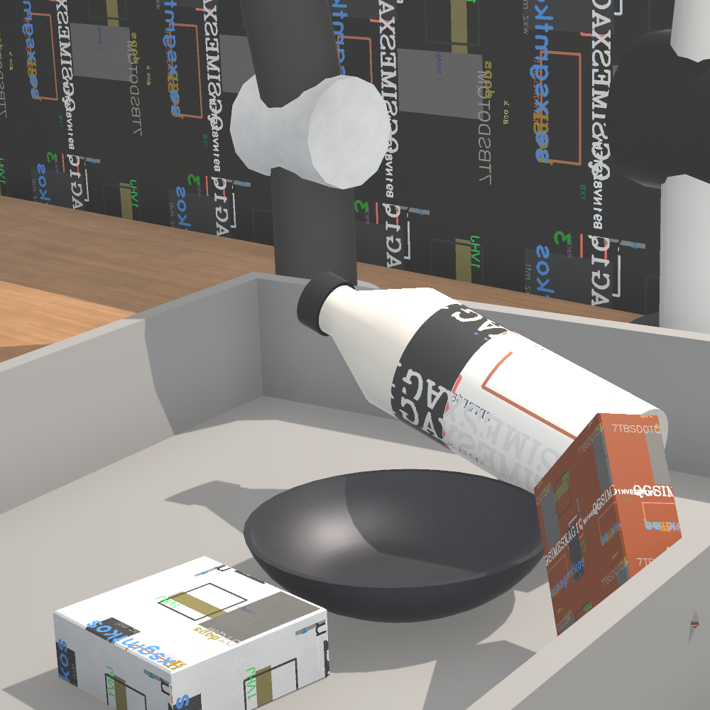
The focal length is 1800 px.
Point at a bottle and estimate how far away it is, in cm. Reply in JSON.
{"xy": [463, 376], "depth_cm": 82.4}
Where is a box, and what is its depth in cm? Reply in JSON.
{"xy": [192, 641], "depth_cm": 68.5}
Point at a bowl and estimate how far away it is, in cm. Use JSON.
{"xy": [397, 542], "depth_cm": 83.1}
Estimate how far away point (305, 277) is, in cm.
113.9
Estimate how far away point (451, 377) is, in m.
0.827
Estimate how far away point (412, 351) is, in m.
0.839
